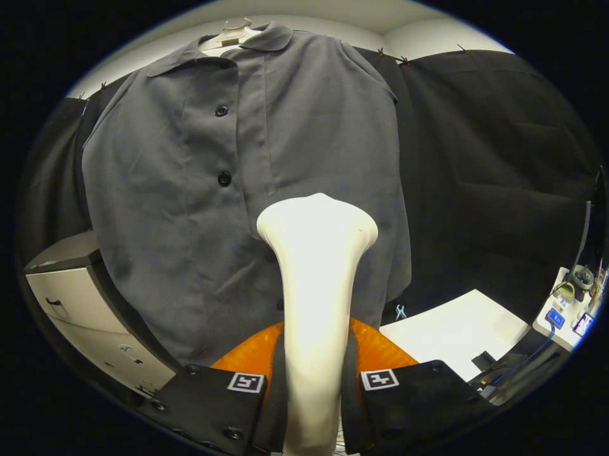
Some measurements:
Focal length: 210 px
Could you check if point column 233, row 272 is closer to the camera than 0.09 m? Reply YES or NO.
NO
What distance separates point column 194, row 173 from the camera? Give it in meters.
0.201 m
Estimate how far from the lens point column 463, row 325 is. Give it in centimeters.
42.9 cm
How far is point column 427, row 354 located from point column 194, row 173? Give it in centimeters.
64.4 cm
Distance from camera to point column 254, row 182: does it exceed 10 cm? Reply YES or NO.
YES
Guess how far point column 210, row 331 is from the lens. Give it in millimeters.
216 mm
